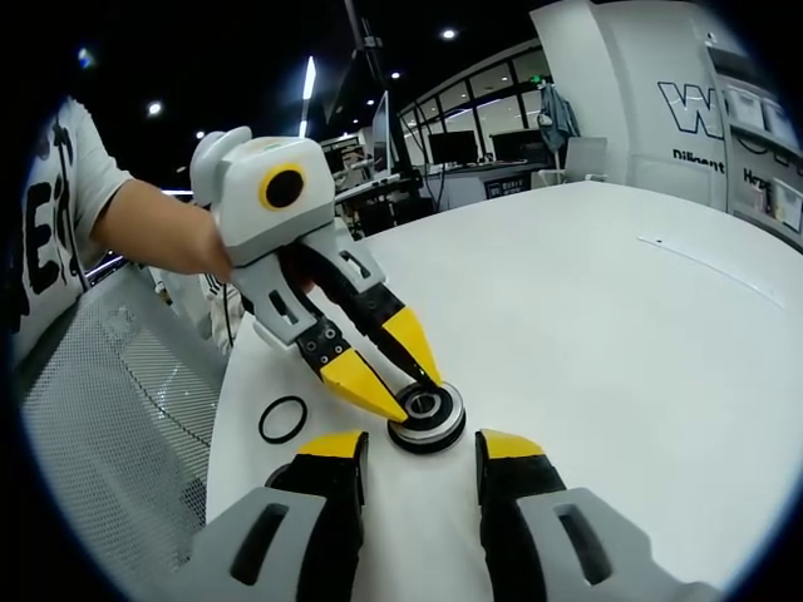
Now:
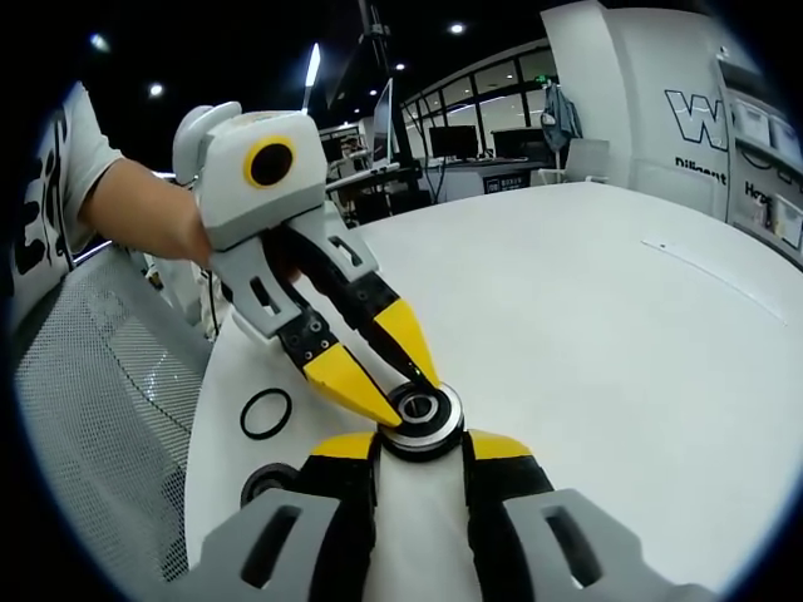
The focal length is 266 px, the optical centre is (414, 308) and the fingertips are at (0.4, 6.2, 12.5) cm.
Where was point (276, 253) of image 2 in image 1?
[291, 268]
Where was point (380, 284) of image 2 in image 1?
[387, 294]
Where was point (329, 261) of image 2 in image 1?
[340, 274]
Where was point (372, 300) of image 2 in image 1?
[380, 309]
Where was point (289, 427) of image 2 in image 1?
[305, 430]
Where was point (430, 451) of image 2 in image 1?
[434, 443]
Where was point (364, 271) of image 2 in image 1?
[372, 283]
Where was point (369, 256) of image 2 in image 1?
[376, 268]
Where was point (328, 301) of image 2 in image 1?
[340, 310]
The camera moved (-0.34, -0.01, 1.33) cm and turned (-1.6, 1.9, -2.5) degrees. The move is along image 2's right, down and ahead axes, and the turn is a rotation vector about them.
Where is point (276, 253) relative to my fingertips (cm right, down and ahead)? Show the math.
In image 1: (291, 268)
Lens distortion: too large to triangulate
Depth ≈ 14.0 cm
Right of the camera ≈ -8.1 cm
Down from the camera ≈ -3.2 cm
From the fingertips = (right, down, depth) - fingertips = (-8.1, -3.2, 14.0) - (0.4, 6.2, 12.5) = (-8.5, -9.4, 1.5) cm
Between the fingers? no
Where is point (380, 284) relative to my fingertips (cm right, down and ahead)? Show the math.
In image 1: (387, 294)
Lens distortion: small
Corrected for the turn = (387, 294) rotated by (1.6, -1.9, 2.5) degrees = (379, 285)
Shift in x = 379 - 380 = -1 px, too small to triangulate
Depth ≈ 13.6 cm
Right of the camera = (x - centre x) * depth / focal length = (380 - 414) * 13.6 / 266 = -1.7 cm
Down from the camera = (y - centre y) * depth / focal length = (284 - 308) * 13.6 / 266 = -1.2 cm
From the fingertips = (right, down, depth) - fingertips = (-1.7, -1.2, 13.6) - (0.4, 6.2, 12.5) = (-2.1, -7.4, 1.1) cm
Between the fingers? no
